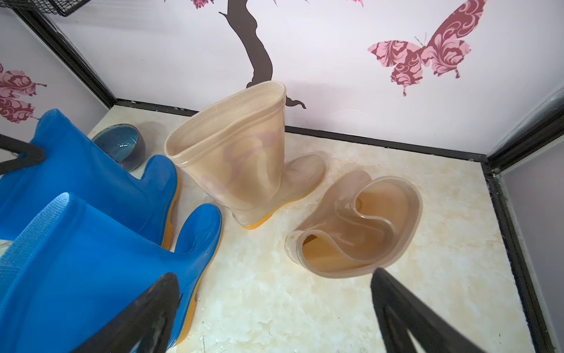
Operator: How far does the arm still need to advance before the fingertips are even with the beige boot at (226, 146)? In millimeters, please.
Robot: 172 millimeters in the pointing direction.
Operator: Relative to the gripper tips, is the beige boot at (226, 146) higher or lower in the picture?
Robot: The beige boot at (226, 146) is higher in the picture.
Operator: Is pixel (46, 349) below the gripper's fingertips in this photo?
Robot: Yes.
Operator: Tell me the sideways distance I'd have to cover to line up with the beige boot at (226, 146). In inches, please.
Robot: Probably 2.5 inches to the left.
